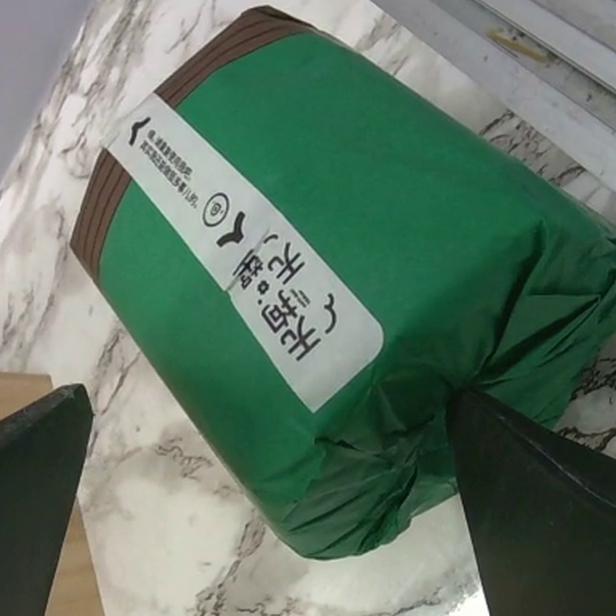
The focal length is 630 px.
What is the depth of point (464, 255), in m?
0.112
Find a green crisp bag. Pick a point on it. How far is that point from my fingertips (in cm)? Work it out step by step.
Where the fingertips would meet: at (264, 403), depth ≈ 14.9 cm
Green crisp bag: at (315, 252), depth ≈ 12.2 cm
Ahead = object depth - fingertip depth = 12.2 - 14.9 = -2.7 cm
Right of the fingertips ≈ 1.1 cm
Down from the fingertips ≈ -3.3 cm
Total distance = sqrt(ahead^2 + right^2 + down^2) = sqrt((-2.7)^2 + 1.1^2 + (-3.3)^2) = 4.4 cm
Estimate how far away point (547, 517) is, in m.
0.092
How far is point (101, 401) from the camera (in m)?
0.351
